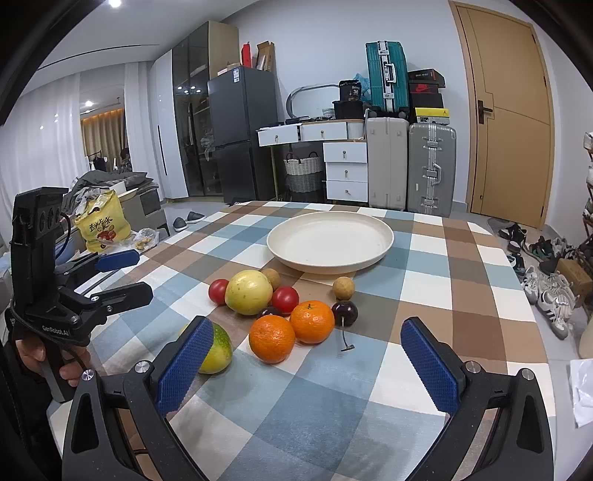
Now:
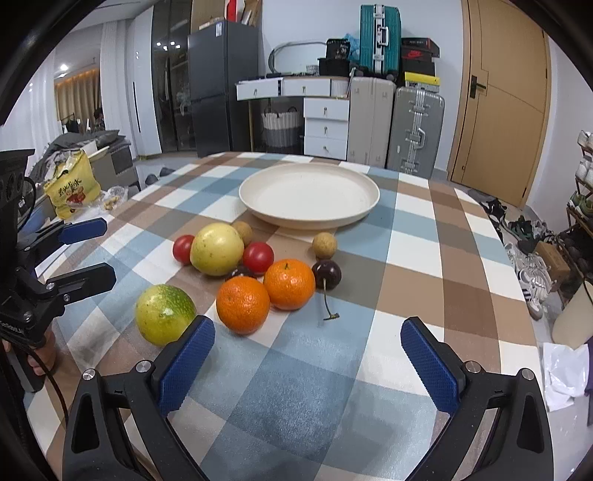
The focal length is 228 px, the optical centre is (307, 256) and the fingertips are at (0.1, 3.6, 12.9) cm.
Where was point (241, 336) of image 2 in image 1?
[270, 365]
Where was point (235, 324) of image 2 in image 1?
[265, 354]
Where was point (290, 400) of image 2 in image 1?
[310, 418]
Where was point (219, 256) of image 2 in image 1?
[252, 298]
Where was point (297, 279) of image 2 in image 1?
[319, 317]
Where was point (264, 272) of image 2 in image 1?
[290, 311]
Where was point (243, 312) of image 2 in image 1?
[272, 344]
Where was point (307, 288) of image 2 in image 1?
[327, 325]
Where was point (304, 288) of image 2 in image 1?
[324, 325]
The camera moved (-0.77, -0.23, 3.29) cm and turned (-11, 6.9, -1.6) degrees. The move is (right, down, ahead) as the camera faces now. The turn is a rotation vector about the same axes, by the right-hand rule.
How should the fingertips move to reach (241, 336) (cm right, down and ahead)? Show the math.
Match in image 1: (270, 365)
Lens distortion: too large to triangulate
Estimated depth: about 17.3 cm
Right of the camera: about -5.4 cm
Down from the camera: about 6.6 cm
From the fingertips = (right, down, depth) - fingertips = (-5.4, 6.6, 17.3) - (0.1, 3.6, 12.9) = (-5.5, 3.0, 4.4) cm
Is that point where the fingertips would close? no
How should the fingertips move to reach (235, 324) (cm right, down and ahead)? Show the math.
Match in image 1: (265, 354)
Lens distortion: too large to triangulate
Estimated depth: about 15.5 cm
Right of the camera: about -5.2 cm
Down from the camera: about 5.0 cm
From the fingertips = (right, down, depth) - fingertips = (-5.2, 5.0, 15.5) - (0.1, 3.6, 12.9) = (-5.3, 1.4, 2.6) cm
Is that point where the fingertips would close? no
